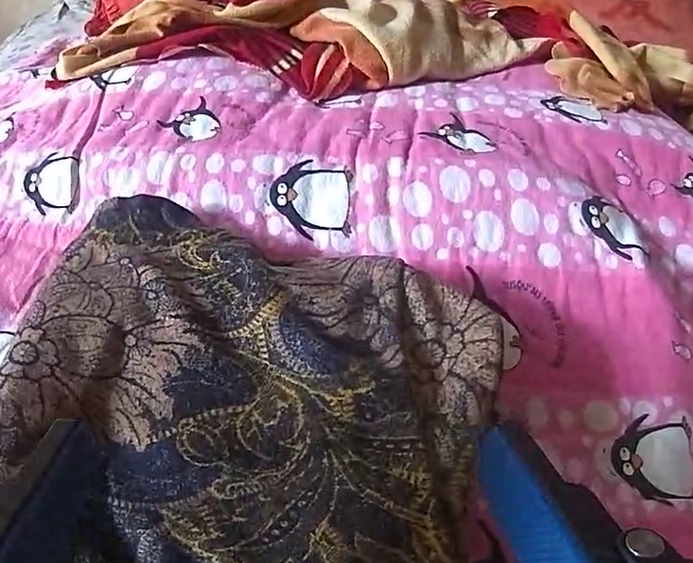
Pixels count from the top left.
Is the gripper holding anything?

The blue-edged jaws are open around a dark patterned cloth, and no firm grip on it is visible.

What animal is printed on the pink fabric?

The pink fabric is printed with penguins.

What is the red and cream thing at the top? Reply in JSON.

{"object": "crumpled cloth"}

Tell me the distance between pixel x=153, y=258 and the garment @ x=239, y=434. (Unit: cm)

roughly 11.0 centimetres

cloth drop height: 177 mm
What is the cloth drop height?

The cloth drop height is 177 mm.

